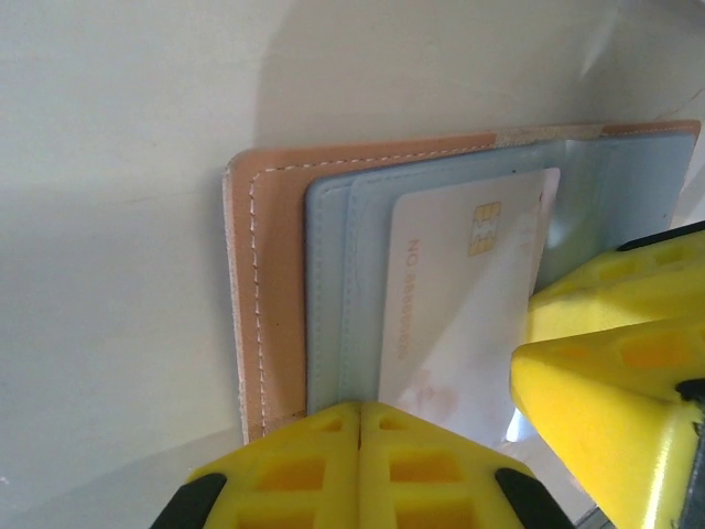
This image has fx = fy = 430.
Q1. What is the separation between the fingertips and the white credit card at column 466, row 243? Answer in cm. Number only.
A1. 4.6

